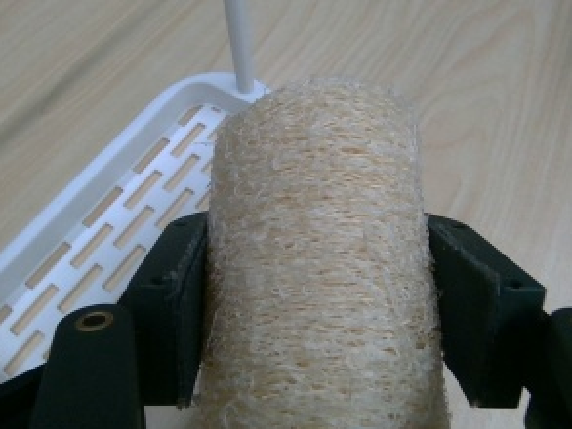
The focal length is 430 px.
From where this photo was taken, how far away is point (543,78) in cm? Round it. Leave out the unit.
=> 22
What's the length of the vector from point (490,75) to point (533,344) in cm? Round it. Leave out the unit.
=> 19
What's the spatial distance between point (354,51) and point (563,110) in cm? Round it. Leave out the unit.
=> 11
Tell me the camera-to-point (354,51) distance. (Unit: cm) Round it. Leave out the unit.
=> 22
